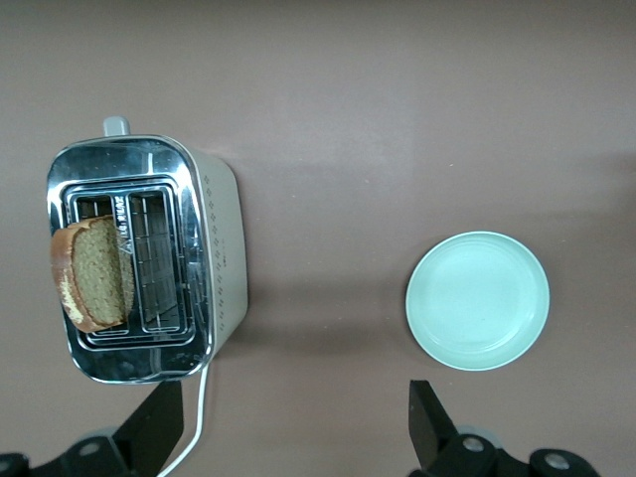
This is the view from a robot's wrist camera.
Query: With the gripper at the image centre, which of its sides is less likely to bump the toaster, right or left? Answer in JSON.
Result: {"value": "right"}
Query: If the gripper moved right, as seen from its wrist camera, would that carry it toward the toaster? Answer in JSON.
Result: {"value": "no"}
